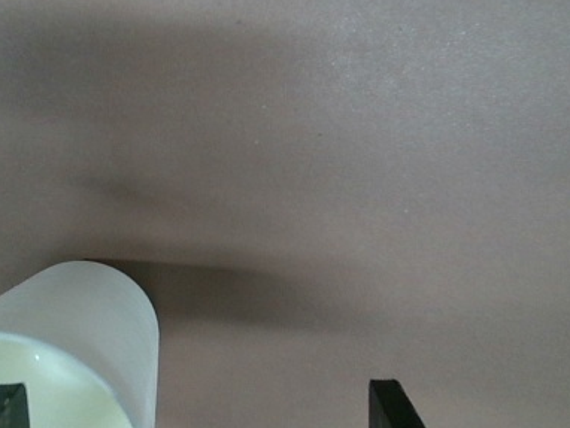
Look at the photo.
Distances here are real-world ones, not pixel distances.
Input: Based on this photo, what's the distance between the spot at (491, 248) and the spot at (230, 357)? Tell me briefly.
Output: I get 10.8 centimetres.
Input: Can you tell how far the spot at (230, 357) is from the camera? Tell me briefly.
Output: Roughly 22.9 centimetres.
Input: How far back from the lens is the spot at (390, 360)? Tell me briefly.
Output: Maybe 23.3 centimetres.
Input: How far away from the viewer does the spot at (475, 143) sit? Tell me briefly.
Output: Close to 21.2 centimetres.
Input: From this vantage point, how far off is the spot at (112, 258)? Tell me briefly.
Output: Depth: 21.7 centimetres.
